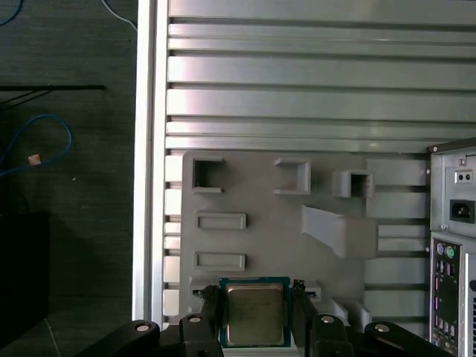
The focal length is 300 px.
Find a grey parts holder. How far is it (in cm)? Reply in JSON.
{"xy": [352, 237], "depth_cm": 20.8}
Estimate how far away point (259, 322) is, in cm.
15.2
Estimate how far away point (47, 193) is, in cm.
120.9
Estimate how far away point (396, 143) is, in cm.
35.7
